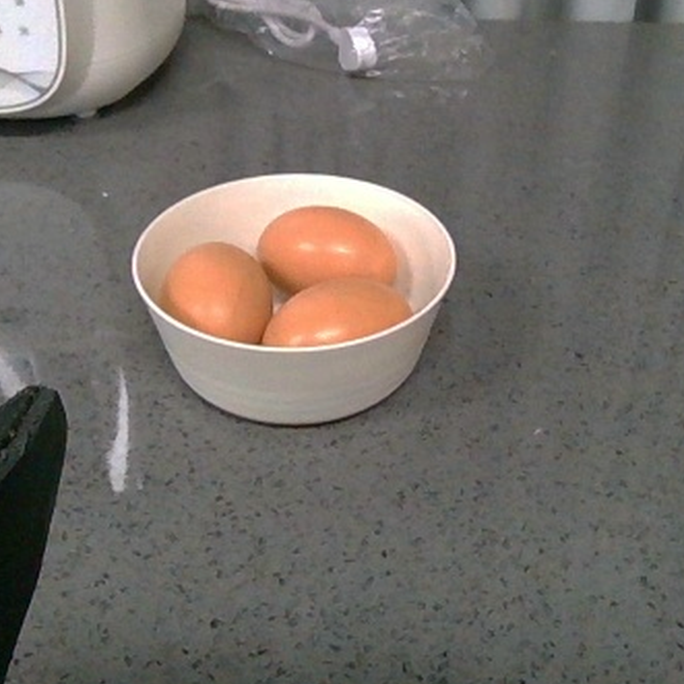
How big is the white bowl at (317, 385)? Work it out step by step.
Actual size ~ 10.8 cm
Opposite edges: (143, 299), (441, 299)
Size in the image = 441 - 143 = 298 px
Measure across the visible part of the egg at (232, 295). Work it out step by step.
Actual size ~ 4.3 cm
Opposite edges: (169, 267), (271, 312)
Size in the image = sqrt((271 - 169)**2 + (312 - 267)**2) = 111 px
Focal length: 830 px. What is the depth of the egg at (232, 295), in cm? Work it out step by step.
Depth = focal length * actual size / size in the image = 830 * 4.3 / 111 = 32.2 cm
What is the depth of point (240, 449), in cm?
28.4
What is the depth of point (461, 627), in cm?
22.7
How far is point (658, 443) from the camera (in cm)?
28.5
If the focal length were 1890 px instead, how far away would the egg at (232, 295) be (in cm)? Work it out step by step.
Depth = focal length * actual size / size in the image = 1890 * 4.3 / 111 = 73.2 cm
